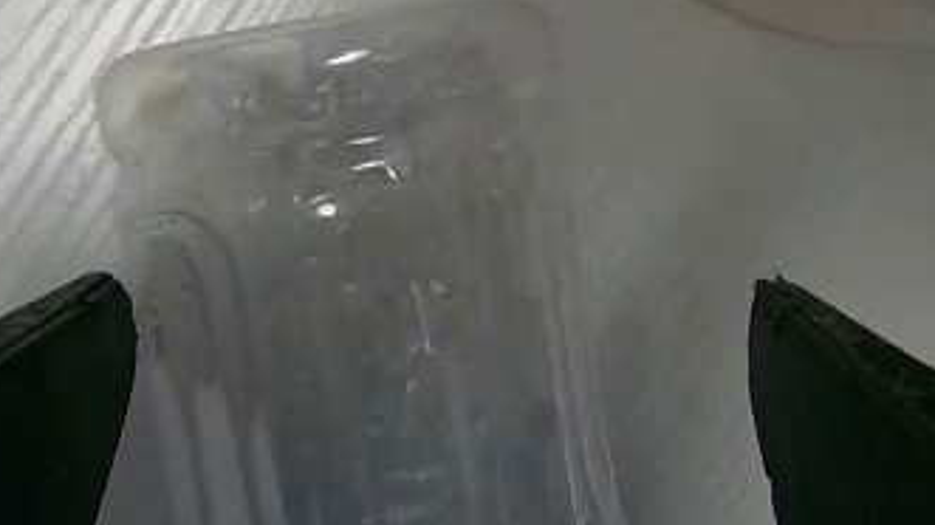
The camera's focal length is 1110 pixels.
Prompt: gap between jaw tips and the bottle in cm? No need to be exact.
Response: 4 cm

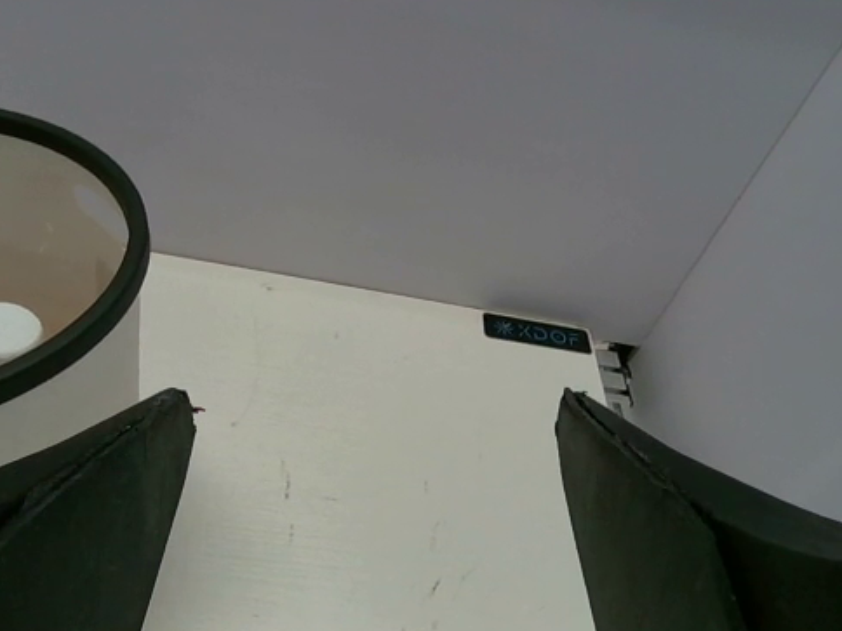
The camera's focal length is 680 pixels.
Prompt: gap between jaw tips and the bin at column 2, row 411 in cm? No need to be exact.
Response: 17 cm

